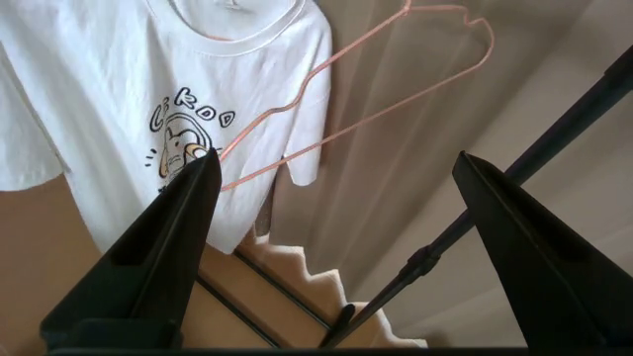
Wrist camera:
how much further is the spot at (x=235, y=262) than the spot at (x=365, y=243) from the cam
9.1 inches

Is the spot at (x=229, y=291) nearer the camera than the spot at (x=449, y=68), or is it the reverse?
the spot at (x=449, y=68)

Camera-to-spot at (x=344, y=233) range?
40.1 inches

